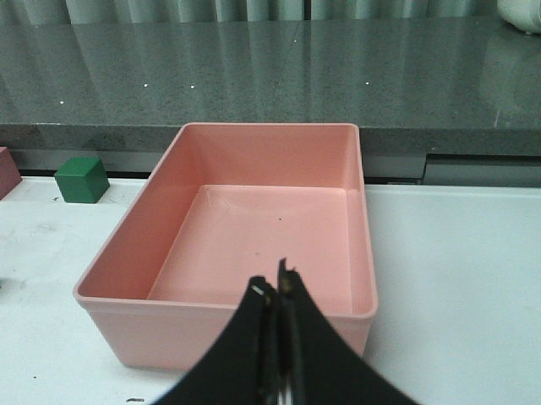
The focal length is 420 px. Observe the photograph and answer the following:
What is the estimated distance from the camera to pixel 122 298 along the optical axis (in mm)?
401

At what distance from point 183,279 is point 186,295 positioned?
0.024 metres

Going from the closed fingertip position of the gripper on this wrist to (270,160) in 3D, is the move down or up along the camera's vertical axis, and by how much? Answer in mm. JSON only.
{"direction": "up", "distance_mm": 77}

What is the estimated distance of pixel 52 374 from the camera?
38.9cm

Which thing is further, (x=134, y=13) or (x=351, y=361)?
(x=134, y=13)

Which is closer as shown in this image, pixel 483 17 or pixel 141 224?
pixel 141 224

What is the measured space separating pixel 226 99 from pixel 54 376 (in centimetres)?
44.6

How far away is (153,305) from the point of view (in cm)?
31.8

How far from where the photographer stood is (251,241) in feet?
1.699

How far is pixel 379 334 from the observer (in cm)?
40.4

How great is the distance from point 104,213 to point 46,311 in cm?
17.1

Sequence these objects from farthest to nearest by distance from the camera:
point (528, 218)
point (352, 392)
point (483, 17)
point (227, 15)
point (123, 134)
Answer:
point (227, 15) → point (483, 17) → point (123, 134) → point (528, 218) → point (352, 392)

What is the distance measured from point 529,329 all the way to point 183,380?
1.429 ft

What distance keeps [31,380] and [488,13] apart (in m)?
1.182

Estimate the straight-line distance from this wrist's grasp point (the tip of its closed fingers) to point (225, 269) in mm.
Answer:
371

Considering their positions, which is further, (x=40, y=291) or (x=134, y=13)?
(x=134, y=13)

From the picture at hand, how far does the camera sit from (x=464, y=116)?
1.887ft

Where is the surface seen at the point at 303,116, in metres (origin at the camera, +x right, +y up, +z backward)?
(0.051, 0.112, -0.605)

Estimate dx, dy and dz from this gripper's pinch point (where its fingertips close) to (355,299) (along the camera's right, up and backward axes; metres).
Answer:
(0.083, -0.073, -0.292)

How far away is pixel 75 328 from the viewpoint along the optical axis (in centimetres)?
43.1

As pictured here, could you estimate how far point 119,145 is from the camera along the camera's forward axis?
2.057 ft

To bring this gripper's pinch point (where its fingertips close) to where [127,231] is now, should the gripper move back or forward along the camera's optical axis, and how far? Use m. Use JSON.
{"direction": "forward", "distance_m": 0.293}

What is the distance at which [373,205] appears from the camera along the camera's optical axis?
57.1 centimetres

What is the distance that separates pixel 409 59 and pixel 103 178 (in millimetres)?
584

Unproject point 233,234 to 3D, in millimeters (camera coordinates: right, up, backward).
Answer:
(-43, -53, -530)

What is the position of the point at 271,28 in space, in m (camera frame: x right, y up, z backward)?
(0.010, 0.405, -1.029)

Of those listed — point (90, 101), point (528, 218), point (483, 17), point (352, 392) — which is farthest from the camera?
point (483, 17)
